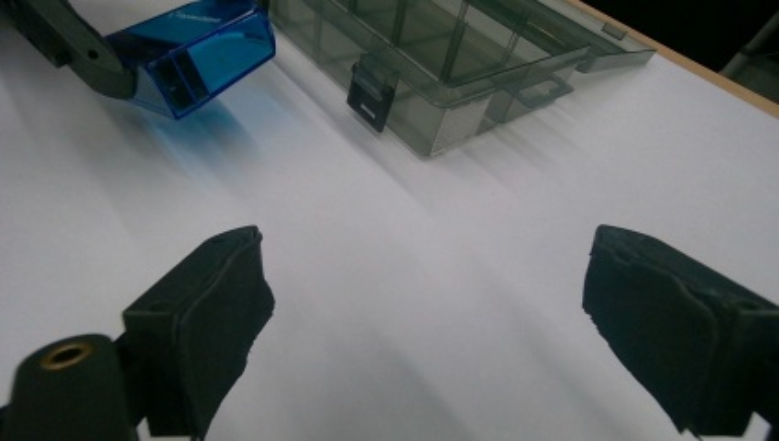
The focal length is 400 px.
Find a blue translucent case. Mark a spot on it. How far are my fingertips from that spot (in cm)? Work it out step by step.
Where the fingertips would meet: at (420, 251), depth ≈ 11.2 cm
Blue translucent case: at (193, 50), depth ≈ 14.6 cm
Forward = object depth - fingertip depth = 14.6 - 11.2 = 3.4 cm
Right of the fingertips ≈ -8.1 cm
Down from the fingertips ≈ -7.1 cm
Distance = sqrt(forward^2 + right^2 + down^2) = sqrt(3.4^2 + (-8.1)^2 + (-7.1)^2) = 11.3 cm
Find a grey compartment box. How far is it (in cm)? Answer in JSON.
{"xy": [447, 67], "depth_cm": 24.2}
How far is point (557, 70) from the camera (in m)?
0.217
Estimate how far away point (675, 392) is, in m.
0.070
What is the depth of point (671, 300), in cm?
7.0
